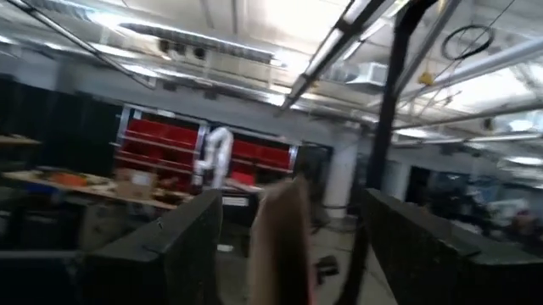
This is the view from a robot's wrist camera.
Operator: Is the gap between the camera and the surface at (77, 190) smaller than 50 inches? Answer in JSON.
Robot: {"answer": false}
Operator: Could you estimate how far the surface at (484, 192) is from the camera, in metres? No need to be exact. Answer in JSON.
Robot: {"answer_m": 4.31}
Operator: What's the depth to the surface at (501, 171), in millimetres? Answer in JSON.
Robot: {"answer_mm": 4450}
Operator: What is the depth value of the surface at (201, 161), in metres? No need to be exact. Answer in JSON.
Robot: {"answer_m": 2.81}
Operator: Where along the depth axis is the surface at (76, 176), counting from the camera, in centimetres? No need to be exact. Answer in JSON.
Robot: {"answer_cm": 276}
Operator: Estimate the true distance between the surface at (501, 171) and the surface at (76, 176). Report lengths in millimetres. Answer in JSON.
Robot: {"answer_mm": 5971}
